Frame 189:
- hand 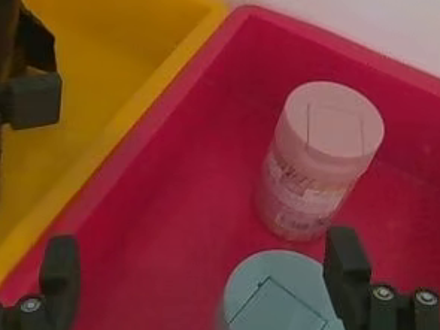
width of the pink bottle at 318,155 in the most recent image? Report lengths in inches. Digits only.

1.8

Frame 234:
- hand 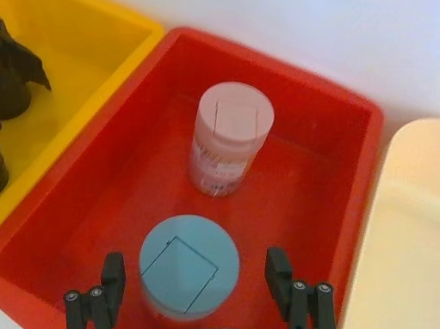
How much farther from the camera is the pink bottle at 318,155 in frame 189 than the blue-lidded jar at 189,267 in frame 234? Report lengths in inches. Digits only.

4.4

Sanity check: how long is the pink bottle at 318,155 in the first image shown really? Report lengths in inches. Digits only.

3.5

